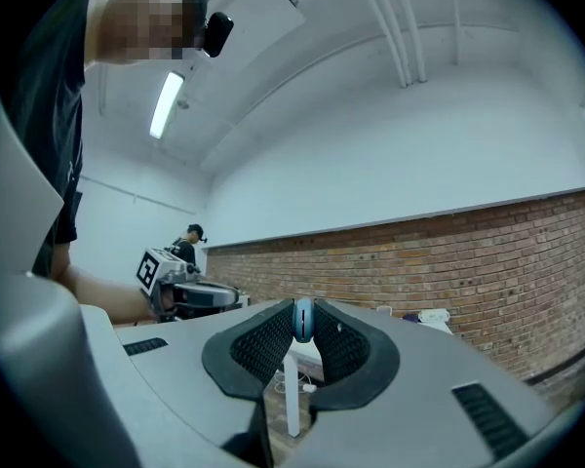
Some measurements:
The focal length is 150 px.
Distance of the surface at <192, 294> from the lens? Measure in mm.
198 millimetres
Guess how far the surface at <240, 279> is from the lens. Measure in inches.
75.1 inches
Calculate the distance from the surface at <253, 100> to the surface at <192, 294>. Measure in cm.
239.4 centimetres
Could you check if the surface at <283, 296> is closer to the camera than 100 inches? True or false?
true
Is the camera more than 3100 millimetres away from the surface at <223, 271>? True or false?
false
